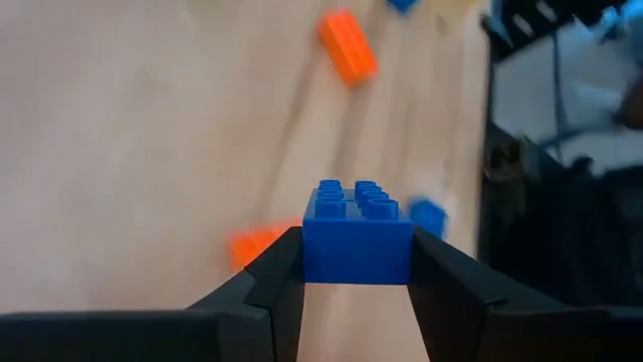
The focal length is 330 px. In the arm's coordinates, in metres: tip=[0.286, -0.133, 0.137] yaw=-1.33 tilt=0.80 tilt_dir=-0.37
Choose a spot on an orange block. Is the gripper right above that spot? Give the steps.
Orange block: at (343, 36)
Where the gripper would land: (354, 240)
Error right in the picture ≈ 0.075 m, ignoring height (the point only appears left of the landing spot because of the viewpoint)
Error up in the picture ≈ 0.199 m
Picture right, in the arm's axes = (cos(yaw), sin(yaw)) = (cos(-1.33), sin(-1.33)) = (0.238, -0.971)
Picture up, in the arm's axes = (-sin(yaw), cos(yaw)) = (0.971, 0.238)
Move = error right · picture right + error up · picture up = 0.075 · (0.238, -0.971) + 0.199 · (0.971, 0.238) = (0.211, -0.025) m
Goal = tip + move = (0.286, -0.133) + (0.211, -0.025) = (0.497, -0.158) m
Distance to move = √(0.211² + (-0.025)²) = 0.212 m
Lined up (within 0.02 m)? 0.212 ≥ 0.02, so no
